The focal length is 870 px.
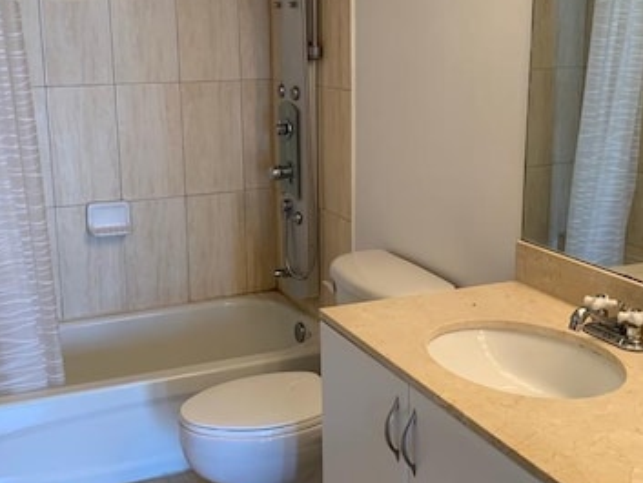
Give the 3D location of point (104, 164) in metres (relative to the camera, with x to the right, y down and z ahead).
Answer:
(-0.85, -0.30, 3.40)

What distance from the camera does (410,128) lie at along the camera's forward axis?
2556 millimetres

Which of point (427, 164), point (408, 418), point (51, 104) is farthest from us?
point (51, 104)

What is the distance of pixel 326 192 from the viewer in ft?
10.5

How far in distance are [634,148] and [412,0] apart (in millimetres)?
886

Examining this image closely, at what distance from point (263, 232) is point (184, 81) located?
0.73m

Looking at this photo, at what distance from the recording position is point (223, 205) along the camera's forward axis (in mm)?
3652

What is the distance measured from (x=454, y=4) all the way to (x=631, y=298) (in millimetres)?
931

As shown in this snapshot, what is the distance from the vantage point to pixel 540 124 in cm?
208

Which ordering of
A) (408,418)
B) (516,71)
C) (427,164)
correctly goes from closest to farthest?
(408,418) < (516,71) < (427,164)

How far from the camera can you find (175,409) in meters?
2.94

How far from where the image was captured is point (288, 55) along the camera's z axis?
336 centimetres

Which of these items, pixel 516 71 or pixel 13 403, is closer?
pixel 516 71

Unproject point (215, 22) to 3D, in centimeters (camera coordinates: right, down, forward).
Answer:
(-42, -88, 347)

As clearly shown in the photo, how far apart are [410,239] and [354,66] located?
63 centimetres

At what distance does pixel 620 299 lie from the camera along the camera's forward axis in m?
1.85

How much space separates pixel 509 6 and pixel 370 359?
0.95m

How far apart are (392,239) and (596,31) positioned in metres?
1.01

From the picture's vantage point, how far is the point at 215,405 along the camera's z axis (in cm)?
251

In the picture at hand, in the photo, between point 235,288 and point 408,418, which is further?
point 235,288

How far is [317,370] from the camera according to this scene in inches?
120

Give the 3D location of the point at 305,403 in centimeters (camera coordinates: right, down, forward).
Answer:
(-5, 47, 253)

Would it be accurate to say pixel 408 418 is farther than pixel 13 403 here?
No
